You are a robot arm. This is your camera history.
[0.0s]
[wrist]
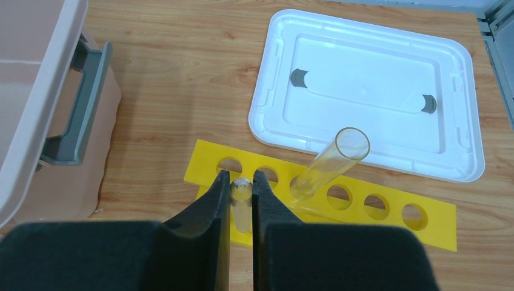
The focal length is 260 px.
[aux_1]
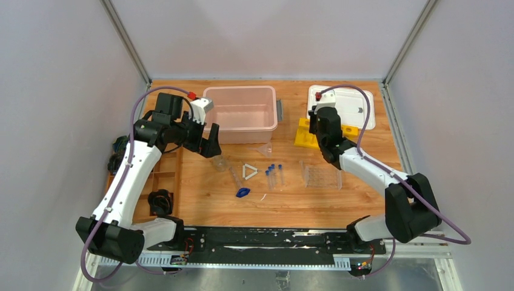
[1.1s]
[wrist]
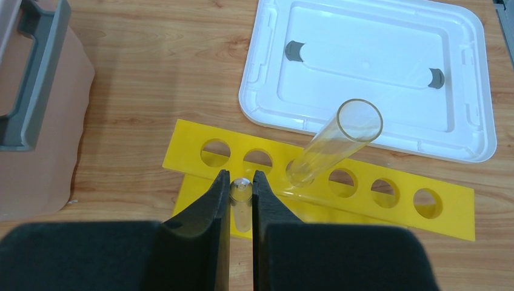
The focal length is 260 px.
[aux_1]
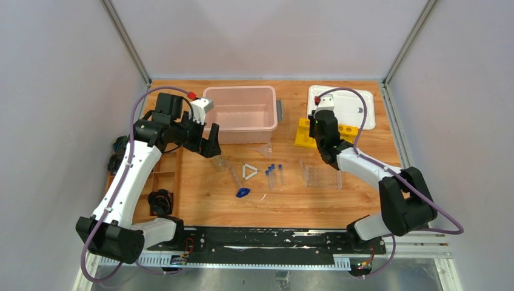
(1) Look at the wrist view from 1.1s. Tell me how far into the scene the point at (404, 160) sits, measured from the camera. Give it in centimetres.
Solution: 29.6 centimeters, roughly.
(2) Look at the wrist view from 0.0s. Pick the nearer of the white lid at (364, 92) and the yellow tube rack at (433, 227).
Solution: The yellow tube rack is nearer.
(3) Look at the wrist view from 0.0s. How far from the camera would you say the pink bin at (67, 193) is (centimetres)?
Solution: The camera is 22.4 centimeters from the pink bin at (67, 193).
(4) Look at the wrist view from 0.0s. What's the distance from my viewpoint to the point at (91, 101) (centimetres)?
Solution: It's 19.3 centimeters away.
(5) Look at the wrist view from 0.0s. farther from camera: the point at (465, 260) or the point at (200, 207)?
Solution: The point at (465, 260), I'd say.
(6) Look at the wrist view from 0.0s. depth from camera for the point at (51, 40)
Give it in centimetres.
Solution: About 19.2 centimeters from the camera.
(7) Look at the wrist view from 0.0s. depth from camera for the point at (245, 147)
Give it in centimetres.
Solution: Looks like 32.5 centimeters.
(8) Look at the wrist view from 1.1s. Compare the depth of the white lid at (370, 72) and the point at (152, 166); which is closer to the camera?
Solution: It looks like the point at (152, 166) is nearer.
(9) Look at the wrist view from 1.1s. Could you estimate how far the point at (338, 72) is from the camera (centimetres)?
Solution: The camera is 32.0 centimeters from the point at (338, 72).
